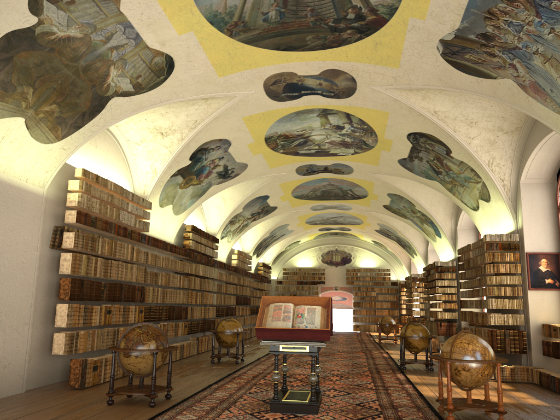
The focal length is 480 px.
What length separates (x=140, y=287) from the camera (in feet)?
45.6

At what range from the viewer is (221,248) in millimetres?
24408

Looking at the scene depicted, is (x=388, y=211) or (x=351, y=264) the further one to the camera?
(x=351, y=264)

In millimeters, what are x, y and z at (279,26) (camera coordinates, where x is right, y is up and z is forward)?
(-6, 3993, 10023)

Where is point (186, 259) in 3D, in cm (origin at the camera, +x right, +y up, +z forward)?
(-363, -155, 1887)

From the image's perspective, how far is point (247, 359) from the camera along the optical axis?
54.4ft

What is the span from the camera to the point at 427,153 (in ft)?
50.4

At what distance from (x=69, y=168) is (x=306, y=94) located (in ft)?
20.9

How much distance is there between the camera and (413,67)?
427 inches

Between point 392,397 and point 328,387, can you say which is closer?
point 392,397

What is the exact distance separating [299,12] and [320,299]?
5.59 m

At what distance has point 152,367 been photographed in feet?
29.0

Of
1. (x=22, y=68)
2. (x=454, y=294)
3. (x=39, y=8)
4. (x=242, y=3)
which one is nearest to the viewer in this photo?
(x=39, y=8)

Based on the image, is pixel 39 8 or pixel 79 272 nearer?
pixel 39 8

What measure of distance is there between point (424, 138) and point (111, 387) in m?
10.7

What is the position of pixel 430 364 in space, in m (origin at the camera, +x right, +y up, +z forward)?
(4.41, -4.25, 14.25)

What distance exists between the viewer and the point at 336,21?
9755mm

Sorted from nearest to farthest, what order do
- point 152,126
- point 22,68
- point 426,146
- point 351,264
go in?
point 22,68 → point 152,126 → point 426,146 → point 351,264

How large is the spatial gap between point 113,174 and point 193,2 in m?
6.32

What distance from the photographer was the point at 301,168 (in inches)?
792

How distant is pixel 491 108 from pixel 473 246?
4.61 meters

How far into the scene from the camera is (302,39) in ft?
34.5

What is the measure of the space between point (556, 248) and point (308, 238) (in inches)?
1029
